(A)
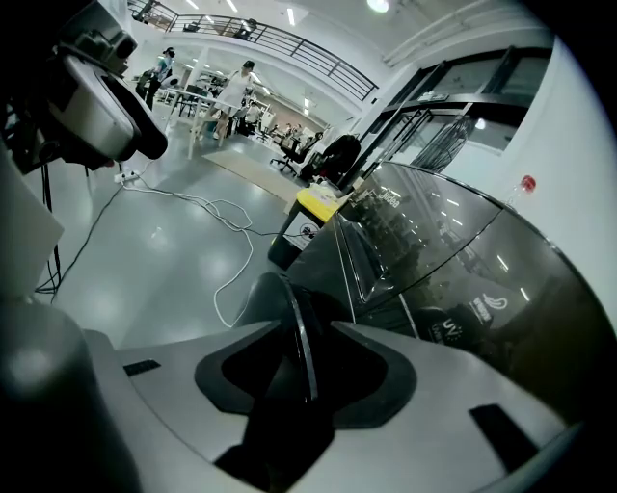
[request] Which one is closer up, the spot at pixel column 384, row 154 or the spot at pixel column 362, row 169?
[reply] spot at pixel column 384, row 154
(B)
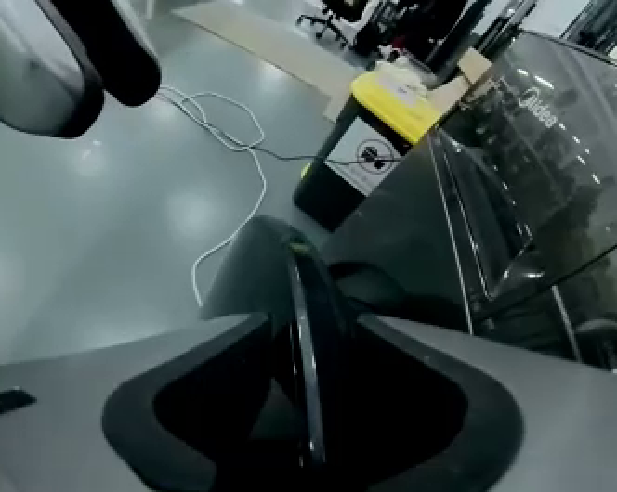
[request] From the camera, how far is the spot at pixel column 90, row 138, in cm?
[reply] 78.2
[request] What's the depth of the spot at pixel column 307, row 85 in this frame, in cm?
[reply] 170.5
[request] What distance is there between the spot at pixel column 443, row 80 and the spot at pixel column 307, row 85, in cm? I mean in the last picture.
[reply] 137.6
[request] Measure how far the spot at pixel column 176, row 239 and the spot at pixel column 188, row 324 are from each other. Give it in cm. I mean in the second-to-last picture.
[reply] 51.7
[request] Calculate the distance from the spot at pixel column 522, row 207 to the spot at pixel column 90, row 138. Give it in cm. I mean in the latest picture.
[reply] 114.6
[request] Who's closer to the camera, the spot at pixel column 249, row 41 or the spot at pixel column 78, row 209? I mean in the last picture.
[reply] spot at pixel column 78, row 209
